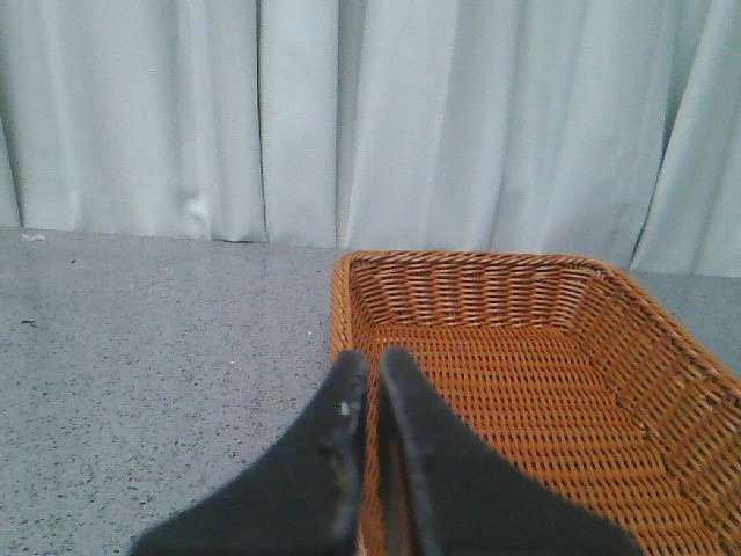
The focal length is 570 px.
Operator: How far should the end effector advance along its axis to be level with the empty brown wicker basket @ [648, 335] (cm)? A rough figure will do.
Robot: 26cm
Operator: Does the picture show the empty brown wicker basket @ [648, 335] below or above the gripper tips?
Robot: above
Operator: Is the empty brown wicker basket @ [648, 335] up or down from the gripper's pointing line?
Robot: down
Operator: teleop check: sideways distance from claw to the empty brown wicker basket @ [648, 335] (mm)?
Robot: right: 201mm
